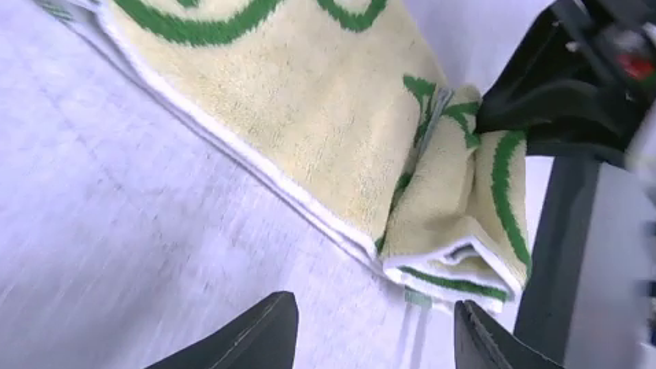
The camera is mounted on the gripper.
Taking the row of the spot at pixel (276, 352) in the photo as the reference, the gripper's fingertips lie above it.
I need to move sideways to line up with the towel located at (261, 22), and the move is 0.045 metres to the left.
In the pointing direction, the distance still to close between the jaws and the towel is 0.111 metres.
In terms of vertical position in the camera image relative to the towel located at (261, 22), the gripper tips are further down.
